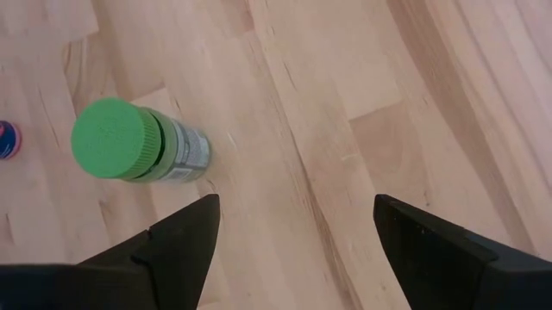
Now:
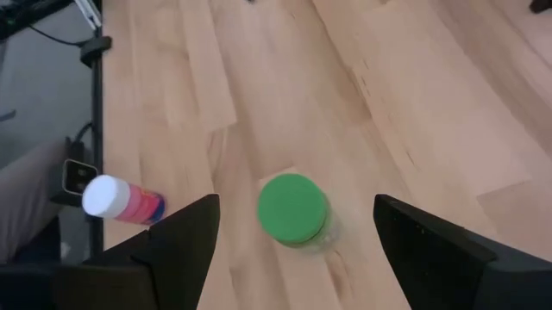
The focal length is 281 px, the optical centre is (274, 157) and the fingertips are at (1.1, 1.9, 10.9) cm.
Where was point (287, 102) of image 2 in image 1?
[159, 6]
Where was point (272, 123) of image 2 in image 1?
[141, 33]
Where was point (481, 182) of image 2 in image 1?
[355, 103]
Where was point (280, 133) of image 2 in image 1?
[150, 47]
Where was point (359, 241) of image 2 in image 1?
[230, 168]
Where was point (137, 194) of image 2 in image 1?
out of view
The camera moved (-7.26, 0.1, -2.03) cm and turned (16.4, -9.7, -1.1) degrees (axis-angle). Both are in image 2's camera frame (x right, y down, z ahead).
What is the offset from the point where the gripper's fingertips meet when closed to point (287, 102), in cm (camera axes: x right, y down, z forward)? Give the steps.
Same point in image 1: (159, 6)
Lens distortion: small
With the camera's turn undone = (159, 6) rotated by (-16.4, 9.7, 1.1) degrees = (222, 101)
Disparity in x = 222 - 287 = -65 px
Pixels from centre = 222 - 274 = -52 px
Depth = (focal length · move right - pixels from centre · move ahead) / disparity = (281 · (-7.26) - (-52) · (-2.03)) / (-65) = (-2040.06 - 105.56) / (-65) = -2145.62 / (-65) = 33.0 cm
Right of the camera = (x - centre x) · depth / focal length = (287 - 274) · 33.0 / 281 = 1.5 cm
Down from the camera = (y - centre y) · depth / focal length = (102 - 157) · 33.0 / 281 = -6.5 cm
Offset = (right, down, depth) - fingertips = (1.5, -6.5, 33.0) - (1.1, 1.9, 10.9) = (0.4, -8.4, 22.1) cm
Would the fingertips close on that exact spot? no
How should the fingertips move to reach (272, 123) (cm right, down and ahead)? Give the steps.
Same point in image 1: (141, 33)
Lens distortion: small
With the camera's turn undone = (141, 33) rotated by (-16.4, 9.7, 1.1) degrees = (204, 123)
Disparity in x = 204 - 272 = -68 px
Pixels from centre = 204 - 274 = -70 px
Depth = (focal length · move right - pixels from centre · move ahead) / disparity = (281 · (-7.26) - (-70) · (-2.03)) / (-68) = (-2040.06 - 142.1) / (-68) = -2182.16 / (-68) = 32.1 cm
Right of the camera = (x - centre x) · depth / focal length = (272 - 274) · 32.1 / 281 = -0.2 cm
Down from the camera = (y - centre y) · depth / focal length = (123 - 157) · 32.1 / 281 = -3.9 cm
Offset = (right, down, depth) - fingertips = (-0.2, -3.9, 32.1) - (1.1, 1.9, 10.9) = (-1.3, -5.8, 21.2) cm
Would the fingertips close on that exact spot? no
